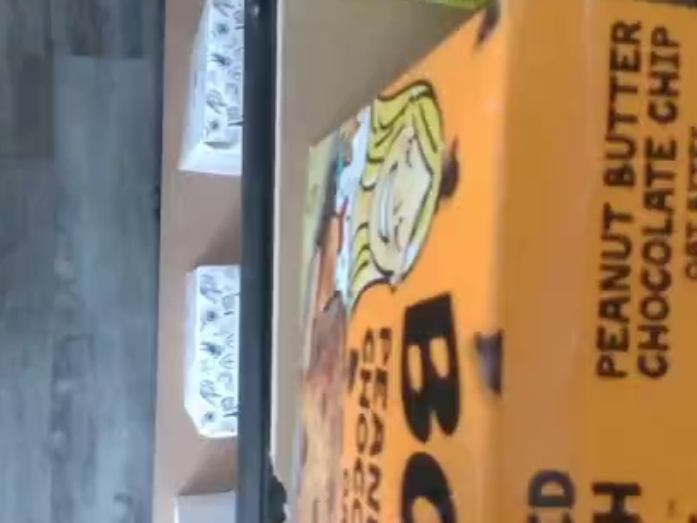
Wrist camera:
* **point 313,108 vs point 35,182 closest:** Point 313,108.
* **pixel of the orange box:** 569,311
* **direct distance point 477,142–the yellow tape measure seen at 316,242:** No yellow tape measure in this image.
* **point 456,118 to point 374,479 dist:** 65 millimetres.
